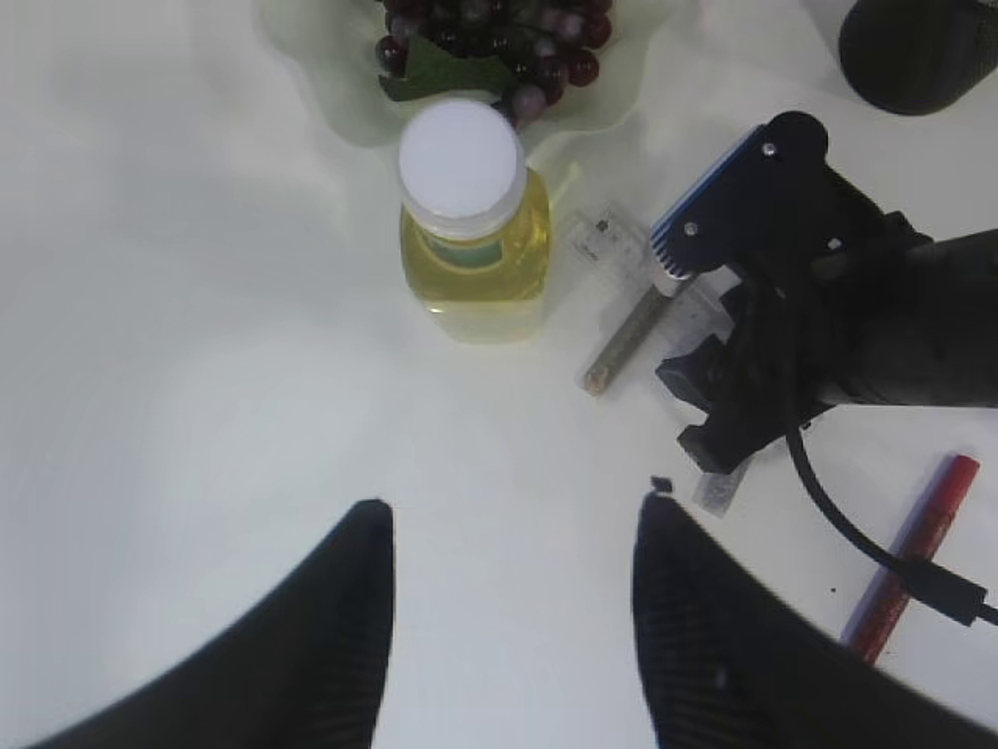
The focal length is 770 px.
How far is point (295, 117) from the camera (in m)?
0.449
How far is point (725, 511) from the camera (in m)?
0.413
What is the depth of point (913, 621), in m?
0.405
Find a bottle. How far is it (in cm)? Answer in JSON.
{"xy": [476, 211], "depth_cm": 23.2}
